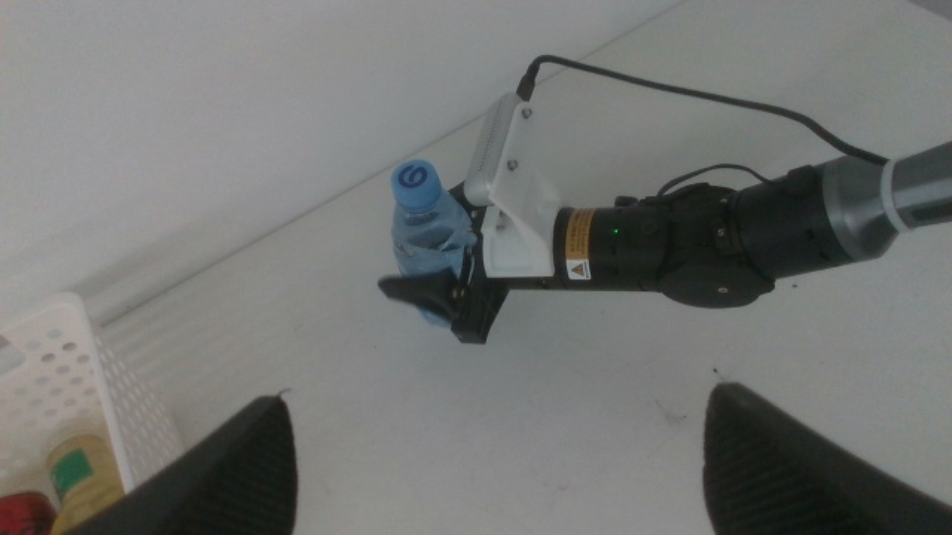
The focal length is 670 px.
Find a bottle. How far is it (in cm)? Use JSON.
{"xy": [432, 232], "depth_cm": 44.8}
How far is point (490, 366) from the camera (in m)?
0.55
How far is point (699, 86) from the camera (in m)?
0.71
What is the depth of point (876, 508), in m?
0.08
